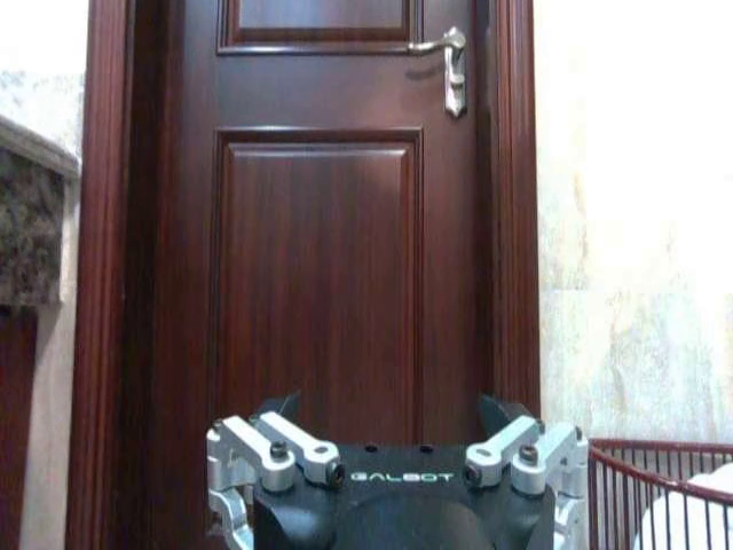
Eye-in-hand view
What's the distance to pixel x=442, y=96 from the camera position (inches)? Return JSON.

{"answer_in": 30.6}

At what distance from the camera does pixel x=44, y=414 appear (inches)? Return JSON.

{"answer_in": 26.1}

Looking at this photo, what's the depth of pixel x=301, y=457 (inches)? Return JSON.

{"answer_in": 5.5}

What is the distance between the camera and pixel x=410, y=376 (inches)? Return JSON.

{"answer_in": 29.7}

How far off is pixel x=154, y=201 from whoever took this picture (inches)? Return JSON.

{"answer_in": 29.8}

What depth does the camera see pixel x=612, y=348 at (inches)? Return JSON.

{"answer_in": 25.5}

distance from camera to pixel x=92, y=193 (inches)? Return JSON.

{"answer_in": 26.1}

